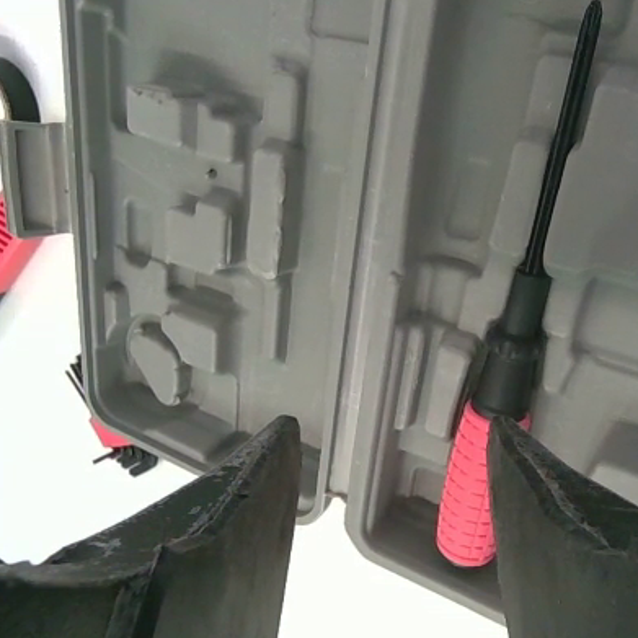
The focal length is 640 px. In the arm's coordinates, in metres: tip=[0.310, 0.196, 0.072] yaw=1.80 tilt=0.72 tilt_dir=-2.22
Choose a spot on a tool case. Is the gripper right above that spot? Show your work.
Tool case: at (291, 170)
Going straight down, the gripper lands at: (465, 367)
Offset right in the image ≈ -0.064 m
Offset up in the image ≈ 0.053 m
Image right, in the arm's axes = (cos(yaw), sin(yaw)) = (cos(1.80), sin(1.80)) = (-0.227, 0.974)
Image up, in the arm's axes = (-sin(yaw), cos(yaw)) = (-0.974, -0.227)
Move = offset right × image right + offset up × image up = -0.064 × (-0.227, 0.974) + 0.053 × (-0.974, -0.227) = (-0.037, -0.074) m
Goal = tip + move = (0.310, 0.196) + (-0.037, -0.074) = (0.273, 0.122) m
Distance to move = √((-0.037)² + (-0.074)²) = 0.083 m
Lined up (within 0.02 m)? 0.083 ≥ 0.02, so no
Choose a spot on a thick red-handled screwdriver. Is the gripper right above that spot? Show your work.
Thick red-handled screwdriver: at (516, 340)
Going straight down, the gripper lands at: (465, 367)
Offset right in the image ≈ 0.015 m
Offset up in the image ≈ 0.012 m
Image right, in the arm's axes = (cos(yaw), sin(yaw)) = (cos(1.80), sin(1.80)) = (-0.227, 0.974)
Image up, in the arm's axes = (-sin(yaw), cos(yaw)) = (-0.974, -0.227)
Move = offset right × image right + offset up × image up = 0.015 × (-0.227, 0.974) + 0.012 × (-0.974, -0.227) = (-0.015, 0.012) m
Goal = tip + move = (0.310, 0.196) + (-0.015, 0.012) = (0.295, 0.208) m
Distance to move = √((-0.015)² + 0.012²) = 0.019 m
Lined up (within 0.02 m)? 0.019 < 0.02, so yes
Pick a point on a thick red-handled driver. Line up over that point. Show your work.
Thick red-handled driver: at (465, 537)
Going straight down, the gripper lands at: (465, 367)
Offset right in the image ≈ 0.005 m
Offset up in the image ≈ -0.053 m
Image right, in the arm's axes = (cos(yaw), sin(yaw)) = (cos(1.80), sin(1.80)) = (-0.227, 0.974)
Image up, in the arm's axes = (-sin(yaw), cos(yaw)) = (-0.974, -0.227)
Move = offset right × image right + offset up × image up = 0.005 × (-0.227, 0.974) + (-0.053) × (-0.974, -0.227) = (0.050, 0.017) m
Goal = tip + move = (0.310, 0.196) + (0.050, 0.017) = (0.360, 0.213) m
Distance to move = √(0.050² + 0.017²) = 0.053 m
Already lined up (within 0.02 m)? 0.053 ≥ 0.02, so no
